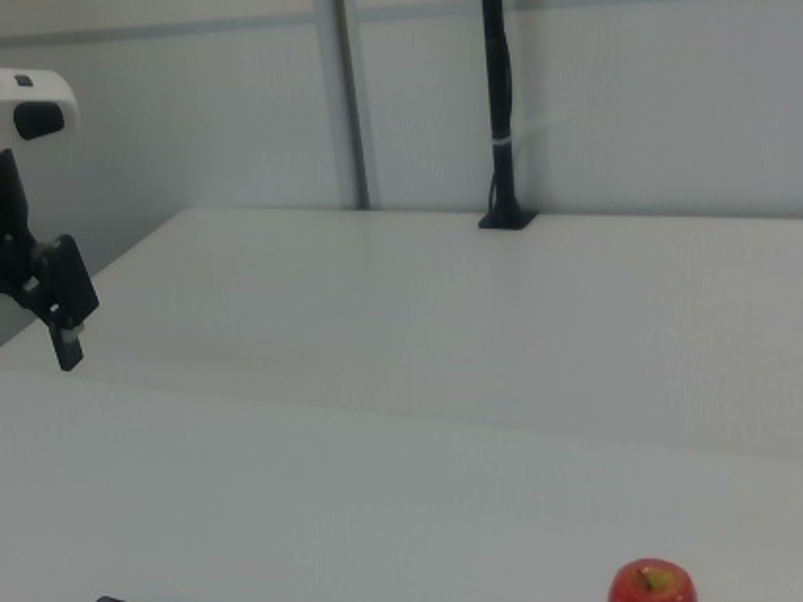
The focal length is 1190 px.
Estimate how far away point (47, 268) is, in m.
0.820
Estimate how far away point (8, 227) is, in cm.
81.5
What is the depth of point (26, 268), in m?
0.836
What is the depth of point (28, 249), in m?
0.828
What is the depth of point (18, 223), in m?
0.821
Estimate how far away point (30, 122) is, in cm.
78.0
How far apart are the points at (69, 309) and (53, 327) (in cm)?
2.6
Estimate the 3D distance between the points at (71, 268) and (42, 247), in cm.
2.5
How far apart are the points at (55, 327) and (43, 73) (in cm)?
17.4
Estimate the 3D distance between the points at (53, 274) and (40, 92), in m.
0.120
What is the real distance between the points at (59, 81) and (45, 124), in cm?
3.9
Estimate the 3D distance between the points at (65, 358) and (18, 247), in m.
0.092
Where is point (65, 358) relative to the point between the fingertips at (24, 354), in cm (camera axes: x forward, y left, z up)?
-3.4, -3.7, -0.6
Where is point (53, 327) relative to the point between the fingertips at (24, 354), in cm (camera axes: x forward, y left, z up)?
-5.5, -3.2, 1.5
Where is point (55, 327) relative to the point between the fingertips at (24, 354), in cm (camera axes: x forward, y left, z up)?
-5.6, -3.3, 1.5
